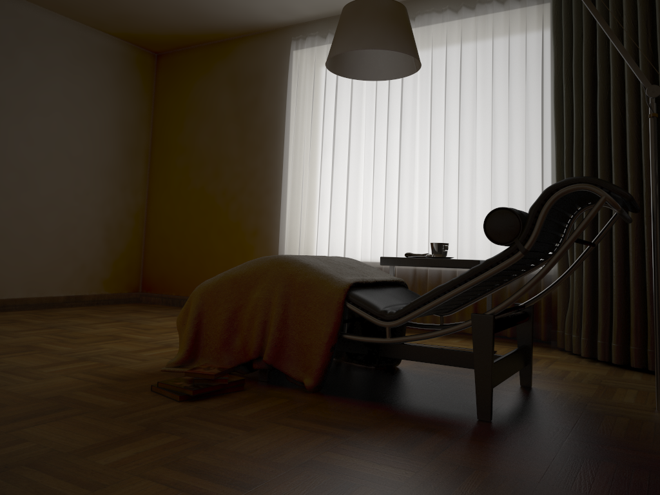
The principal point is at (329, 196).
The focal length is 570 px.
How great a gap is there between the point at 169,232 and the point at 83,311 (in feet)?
3.62

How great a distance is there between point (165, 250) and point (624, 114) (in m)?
4.03

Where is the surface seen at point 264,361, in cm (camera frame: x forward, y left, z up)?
(223, 26, -65)

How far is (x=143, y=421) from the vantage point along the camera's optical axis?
5.64 ft

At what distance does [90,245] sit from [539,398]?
4112 millimetres

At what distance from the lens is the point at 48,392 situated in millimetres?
2012

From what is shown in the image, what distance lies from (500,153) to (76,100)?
11.8 feet

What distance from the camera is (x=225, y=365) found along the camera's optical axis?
2.22 m

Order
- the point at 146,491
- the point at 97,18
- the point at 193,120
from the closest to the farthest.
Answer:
the point at 146,491, the point at 97,18, the point at 193,120

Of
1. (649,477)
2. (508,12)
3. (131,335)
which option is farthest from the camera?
(508,12)

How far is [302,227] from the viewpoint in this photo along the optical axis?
451 centimetres

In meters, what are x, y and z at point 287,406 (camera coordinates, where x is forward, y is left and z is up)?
(1.94, 0.15, -0.72)

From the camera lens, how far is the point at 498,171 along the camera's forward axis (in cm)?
377

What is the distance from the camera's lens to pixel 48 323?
12.4ft

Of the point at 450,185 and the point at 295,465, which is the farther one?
the point at 450,185

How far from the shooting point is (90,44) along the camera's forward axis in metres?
5.09

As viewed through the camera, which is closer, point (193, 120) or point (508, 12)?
point (508, 12)

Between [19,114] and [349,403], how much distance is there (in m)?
3.83

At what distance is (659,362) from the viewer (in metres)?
2.07

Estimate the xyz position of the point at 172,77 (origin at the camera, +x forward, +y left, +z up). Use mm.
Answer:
(5591, 1548, 1171)

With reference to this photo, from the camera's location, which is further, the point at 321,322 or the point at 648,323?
the point at 648,323

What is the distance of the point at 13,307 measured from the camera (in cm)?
443

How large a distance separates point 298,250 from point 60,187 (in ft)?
6.88
